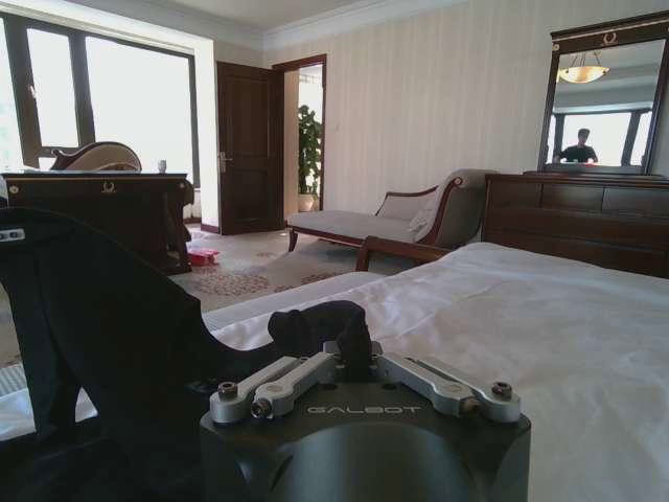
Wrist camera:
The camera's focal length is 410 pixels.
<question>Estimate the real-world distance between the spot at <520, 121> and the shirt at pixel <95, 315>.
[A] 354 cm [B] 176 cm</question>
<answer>[A] 354 cm</answer>
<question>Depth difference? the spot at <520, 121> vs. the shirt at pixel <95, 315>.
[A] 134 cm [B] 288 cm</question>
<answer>[B] 288 cm</answer>
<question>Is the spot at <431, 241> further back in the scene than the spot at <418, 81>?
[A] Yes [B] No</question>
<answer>[B] No</answer>
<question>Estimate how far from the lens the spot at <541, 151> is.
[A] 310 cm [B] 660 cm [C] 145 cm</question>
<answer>[A] 310 cm</answer>
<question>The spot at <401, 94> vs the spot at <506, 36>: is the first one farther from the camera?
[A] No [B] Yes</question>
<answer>[B] Yes</answer>
